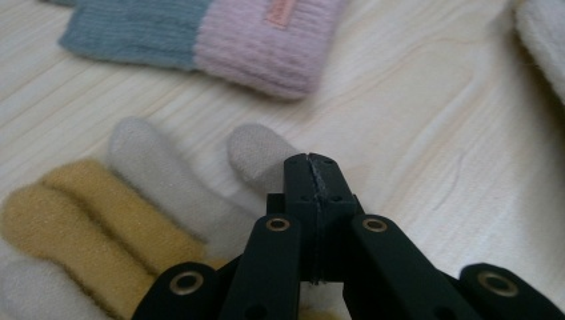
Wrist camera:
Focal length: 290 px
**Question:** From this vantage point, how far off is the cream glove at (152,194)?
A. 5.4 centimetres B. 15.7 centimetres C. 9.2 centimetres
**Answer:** C

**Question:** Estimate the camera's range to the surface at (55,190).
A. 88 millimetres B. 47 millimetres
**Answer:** A

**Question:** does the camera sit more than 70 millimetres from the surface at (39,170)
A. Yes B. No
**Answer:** A

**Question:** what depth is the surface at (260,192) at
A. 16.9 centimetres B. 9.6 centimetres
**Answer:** B

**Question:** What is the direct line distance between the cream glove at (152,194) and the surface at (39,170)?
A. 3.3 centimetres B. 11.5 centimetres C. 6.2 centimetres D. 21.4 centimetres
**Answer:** C

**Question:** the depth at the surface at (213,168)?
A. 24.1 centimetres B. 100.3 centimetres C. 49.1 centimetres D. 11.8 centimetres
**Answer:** D

